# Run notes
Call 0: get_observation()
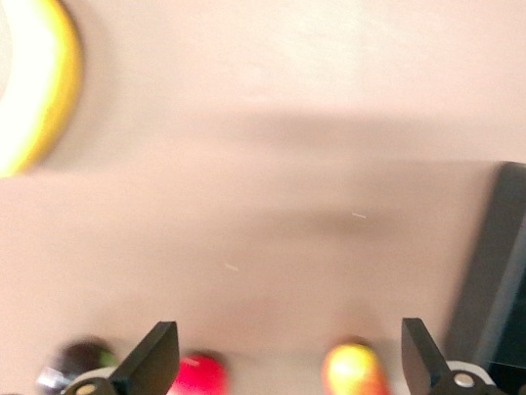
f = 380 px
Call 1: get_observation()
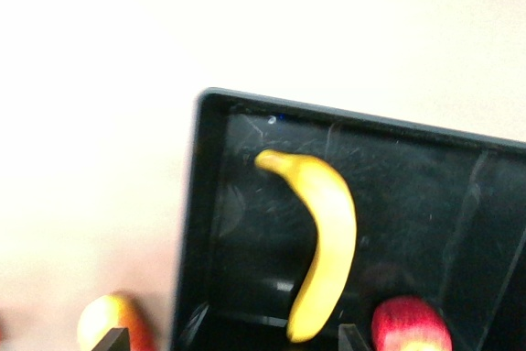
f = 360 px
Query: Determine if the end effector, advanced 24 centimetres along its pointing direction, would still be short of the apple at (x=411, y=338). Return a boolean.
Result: False
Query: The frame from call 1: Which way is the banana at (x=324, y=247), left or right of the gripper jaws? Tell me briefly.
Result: Right, judging by the image.
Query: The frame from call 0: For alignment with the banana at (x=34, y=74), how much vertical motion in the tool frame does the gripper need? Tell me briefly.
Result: I'd say 14.7 centimetres up.
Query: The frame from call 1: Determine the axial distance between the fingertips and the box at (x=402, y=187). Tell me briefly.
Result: 18.2 centimetres ahead.
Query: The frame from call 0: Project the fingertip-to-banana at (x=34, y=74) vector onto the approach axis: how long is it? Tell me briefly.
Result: Roughly 19.1 centimetres.
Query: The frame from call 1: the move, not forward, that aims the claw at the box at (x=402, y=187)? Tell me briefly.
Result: Jog 14.8 centimetres right and 5.9 centimetres up.
